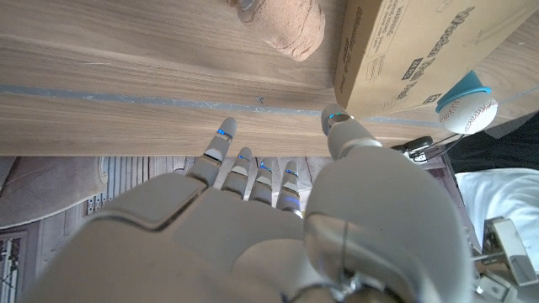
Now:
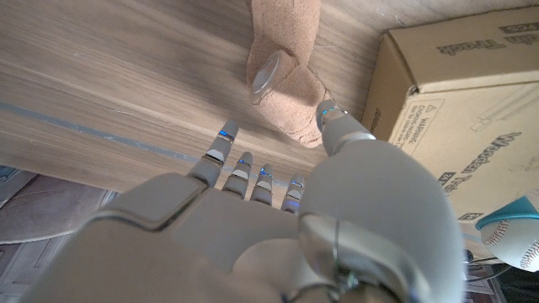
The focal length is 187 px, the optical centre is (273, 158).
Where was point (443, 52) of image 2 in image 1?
out of view
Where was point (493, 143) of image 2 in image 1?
[452, 22]
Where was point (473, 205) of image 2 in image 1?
[435, 87]
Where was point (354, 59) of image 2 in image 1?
out of view
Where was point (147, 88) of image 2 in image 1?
[119, 28]
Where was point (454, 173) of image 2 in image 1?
[421, 59]
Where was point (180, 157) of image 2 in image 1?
[169, 104]
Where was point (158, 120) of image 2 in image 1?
[139, 66]
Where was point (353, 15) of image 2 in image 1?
out of view
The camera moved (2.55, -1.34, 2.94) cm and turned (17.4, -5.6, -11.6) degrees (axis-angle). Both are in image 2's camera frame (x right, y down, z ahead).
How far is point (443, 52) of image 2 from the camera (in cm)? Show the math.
Same point in image 1: out of view, so can't triangulate
Depth by eye ~ 11.4 cm
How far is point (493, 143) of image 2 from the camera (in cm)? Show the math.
Same point in image 1: (452, 22)
Lens distortion: small, but non-square pixels can throw off triangulation
Depth by eye ~ 13.0 cm
